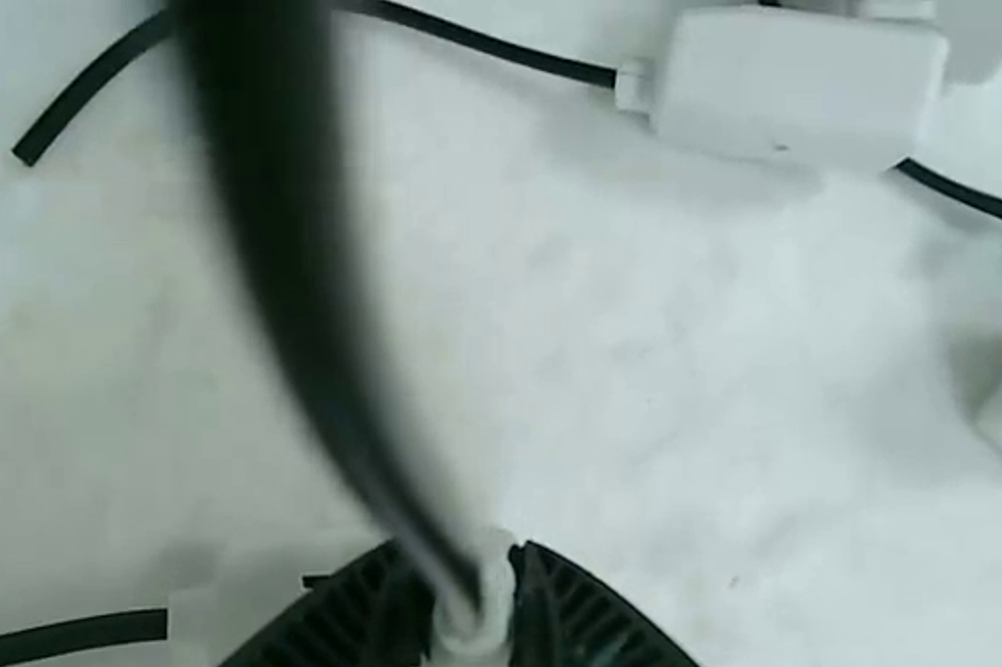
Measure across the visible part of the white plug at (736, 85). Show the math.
True size ≈ 5.9 cm
Opposite edges: (617, 85), (941, 85)
Size in the image = 941 − 617 = 324 px
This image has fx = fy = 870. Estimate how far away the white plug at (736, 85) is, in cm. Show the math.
Distance = focal length × true size ÷ size in the image = 870 × 5.9 ÷ 324 = 15.8 cm
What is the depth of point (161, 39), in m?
0.17
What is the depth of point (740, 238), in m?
0.18
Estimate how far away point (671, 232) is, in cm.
18.0
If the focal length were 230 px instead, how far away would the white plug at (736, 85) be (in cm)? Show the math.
Distance = focal length × true size ÷ size in the image = 230 × 5.9 ÷ 324 = 4.2 cm
